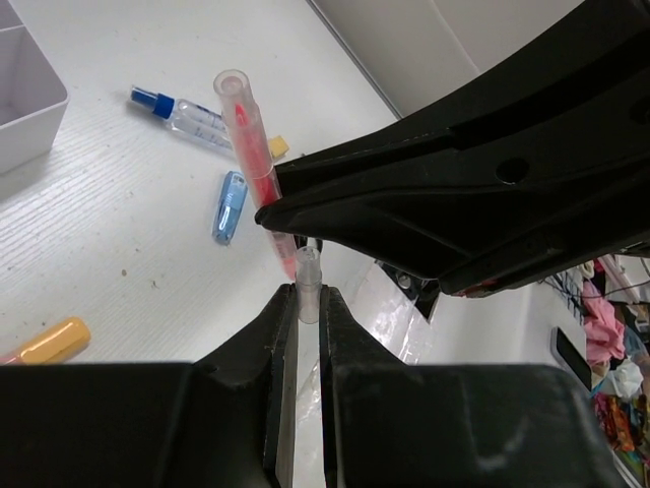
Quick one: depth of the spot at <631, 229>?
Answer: 120 millimetres
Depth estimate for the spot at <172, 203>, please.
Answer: 397 millimetres
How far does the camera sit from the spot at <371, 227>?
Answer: 147 millimetres
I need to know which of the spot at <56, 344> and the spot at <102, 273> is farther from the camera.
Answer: the spot at <102, 273>
